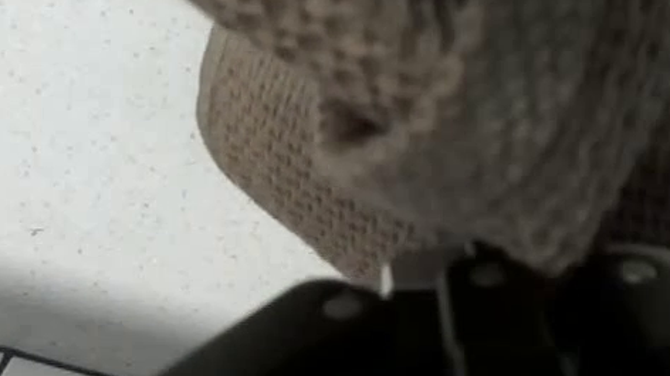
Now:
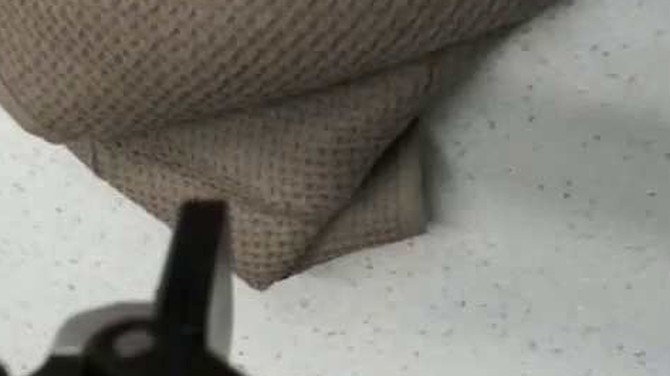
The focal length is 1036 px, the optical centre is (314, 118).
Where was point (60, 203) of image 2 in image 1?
[188, 64]
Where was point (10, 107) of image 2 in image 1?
out of view
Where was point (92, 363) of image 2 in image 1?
on the gripper
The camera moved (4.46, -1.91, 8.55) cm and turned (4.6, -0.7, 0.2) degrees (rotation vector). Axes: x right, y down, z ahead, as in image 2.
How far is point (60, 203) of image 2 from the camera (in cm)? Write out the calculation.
Same point in image 1: (188, 64)
Lens distortion: small
Without the rotation = (188, 64) rotated by (-4.6, 0.7, -0.2) degrees = (201, 148)
Shift in x = 201 - 60 = 141 px
Pixels from centre = 201 - 314 = -113 px
Depth = (focal length · move right - pixels from centre · move ahead) / shift = (1036 · 4.46 - (-113) · 8.55) / 141 = (4620.56 - (-966.15)) / 141 = 5586.71 / 141 = 39.6 cm
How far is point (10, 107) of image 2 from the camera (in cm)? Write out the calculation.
Same point in image 1: out of view, so can't triangulate
Depth ≈ 34.2 cm
